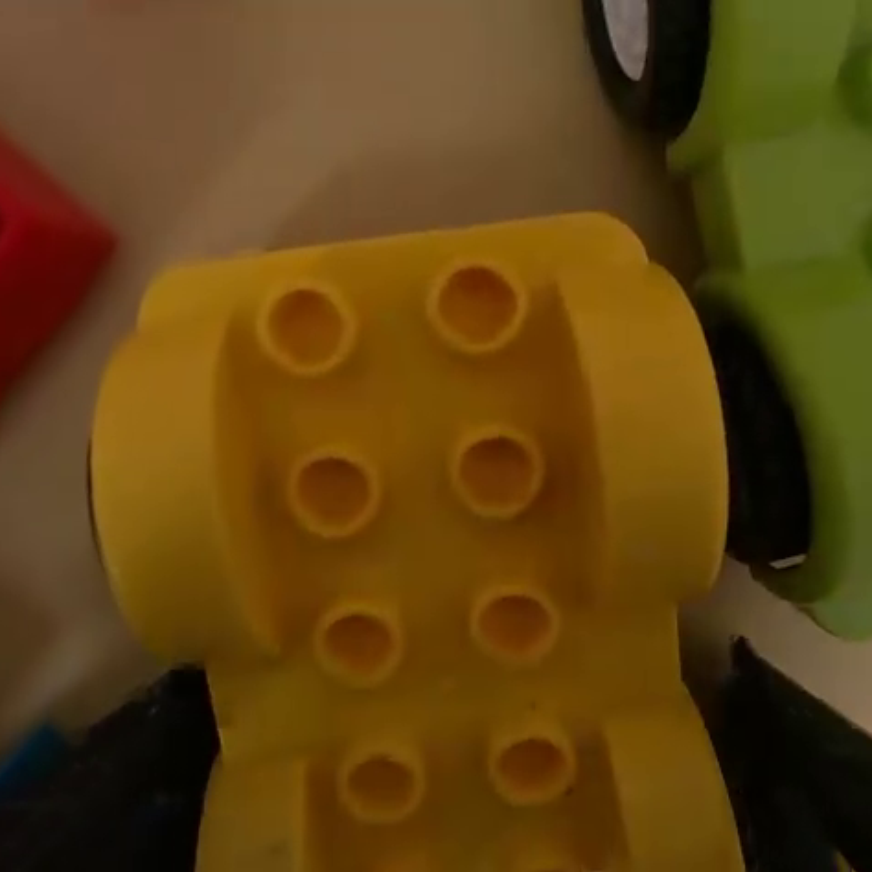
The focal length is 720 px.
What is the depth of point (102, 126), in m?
0.087
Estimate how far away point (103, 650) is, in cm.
9.9
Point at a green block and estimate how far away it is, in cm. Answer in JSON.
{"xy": [854, 144], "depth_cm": 7.2}
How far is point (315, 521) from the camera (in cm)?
7.1
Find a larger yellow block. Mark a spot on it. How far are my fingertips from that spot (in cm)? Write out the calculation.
Where the fingertips would meet: at (459, 701), depth ≈ 9.5 cm
Larger yellow block: at (409, 475), depth ≈ 7.3 cm
Ahead = object depth - fingertip depth = 7.3 - 9.5 = -2.2 cm
Right of the fingertips ≈ -0.5 cm
Down from the fingertips ≈ -3.1 cm
Distance = sqrt(ahead^2 + right^2 + down^2) = sqrt((-2.2)^2 + (-0.5)^2 + (-3.1)^2) = 3.8 cm
